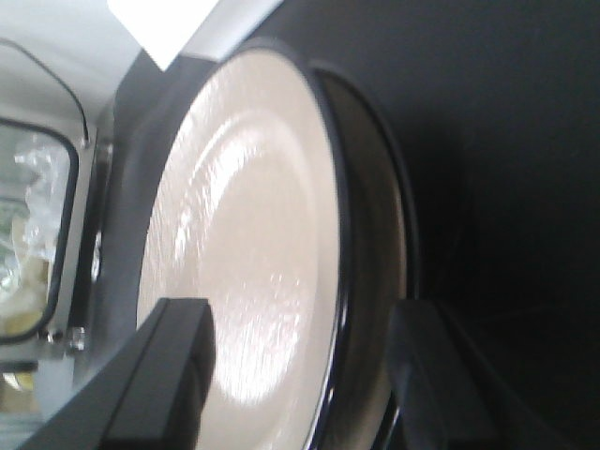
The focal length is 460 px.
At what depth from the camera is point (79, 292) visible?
0.831 metres

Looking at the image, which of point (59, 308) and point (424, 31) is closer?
point (424, 31)

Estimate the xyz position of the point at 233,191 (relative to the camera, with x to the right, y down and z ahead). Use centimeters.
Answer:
(-3.7, -1.1, 26.3)

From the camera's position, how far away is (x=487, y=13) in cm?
20.4

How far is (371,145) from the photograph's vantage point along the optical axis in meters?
0.165

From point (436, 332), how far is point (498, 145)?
118 millimetres

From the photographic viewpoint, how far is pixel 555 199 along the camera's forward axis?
0.165 meters

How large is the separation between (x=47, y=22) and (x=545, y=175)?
72.5 centimetres

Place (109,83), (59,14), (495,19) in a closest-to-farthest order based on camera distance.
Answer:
1. (495,19)
2. (59,14)
3. (109,83)

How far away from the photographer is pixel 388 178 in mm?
153

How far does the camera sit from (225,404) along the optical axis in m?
0.223

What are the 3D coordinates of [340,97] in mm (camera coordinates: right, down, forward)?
(17, -45, 185)

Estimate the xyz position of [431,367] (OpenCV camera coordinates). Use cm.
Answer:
(2.4, 2.8, 8.4)

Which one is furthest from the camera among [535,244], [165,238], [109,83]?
[109,83]

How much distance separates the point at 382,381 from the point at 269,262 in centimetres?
9.7

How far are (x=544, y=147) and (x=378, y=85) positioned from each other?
11.0 centimetres

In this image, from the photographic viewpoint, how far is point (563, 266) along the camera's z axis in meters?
0.159

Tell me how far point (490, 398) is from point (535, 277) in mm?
106

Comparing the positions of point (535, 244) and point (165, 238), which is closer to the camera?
point (535, 244)

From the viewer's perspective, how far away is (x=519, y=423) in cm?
6.9

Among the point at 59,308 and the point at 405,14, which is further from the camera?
the point at 59,308

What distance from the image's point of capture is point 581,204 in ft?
0.519

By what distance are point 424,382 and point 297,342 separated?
117 mm
